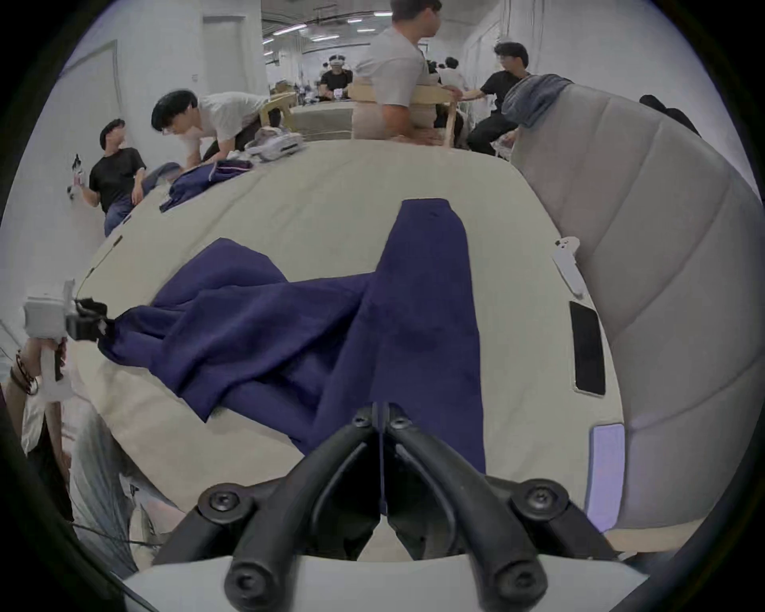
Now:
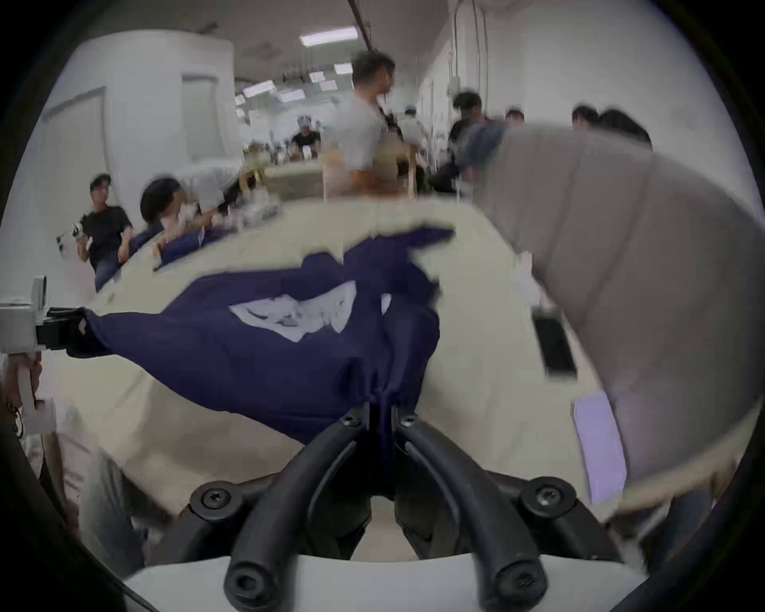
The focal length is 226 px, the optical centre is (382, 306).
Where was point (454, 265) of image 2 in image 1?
[490, 238]
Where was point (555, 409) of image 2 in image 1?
[572, 427]
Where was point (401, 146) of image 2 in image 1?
[441, 90]
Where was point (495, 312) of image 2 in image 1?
[532, 298]
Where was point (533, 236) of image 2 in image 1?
[581, 221]
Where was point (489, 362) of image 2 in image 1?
[517, 359]
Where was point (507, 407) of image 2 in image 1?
[526, 415]
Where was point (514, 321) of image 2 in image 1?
[550, 314]
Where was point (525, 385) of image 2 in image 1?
[549, 394]
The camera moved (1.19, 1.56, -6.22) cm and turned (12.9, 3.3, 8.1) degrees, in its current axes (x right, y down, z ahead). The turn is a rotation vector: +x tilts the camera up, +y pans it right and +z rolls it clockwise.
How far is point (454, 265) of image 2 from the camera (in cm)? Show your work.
Same point in image 1: (490, 238)
Lens distortion: too large to triangulate
Depth ~ 49.3 cm
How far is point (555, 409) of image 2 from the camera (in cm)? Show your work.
Same point in image 1: (572, 427)
Lens distortion: too large to triangulate
Depth ~ 23.5 cm
